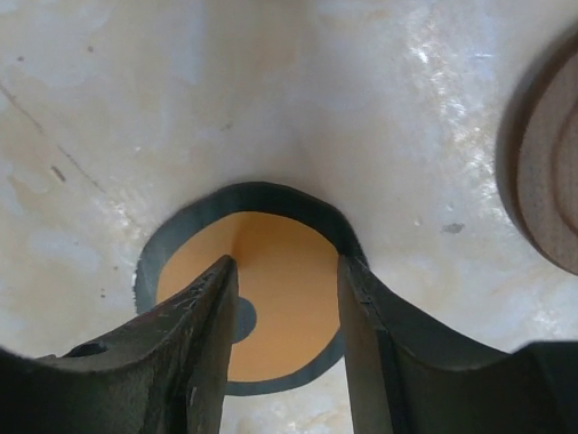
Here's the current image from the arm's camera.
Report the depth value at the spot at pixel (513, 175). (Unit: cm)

around 13.0 cm

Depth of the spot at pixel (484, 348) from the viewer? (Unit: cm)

around 7.3 cm

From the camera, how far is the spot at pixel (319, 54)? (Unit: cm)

around 12.6 cm

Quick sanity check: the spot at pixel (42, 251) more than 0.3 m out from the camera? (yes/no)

no

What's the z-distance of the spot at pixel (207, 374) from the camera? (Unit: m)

around 0.100 m

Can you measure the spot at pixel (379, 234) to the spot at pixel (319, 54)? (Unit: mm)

around 61 mm

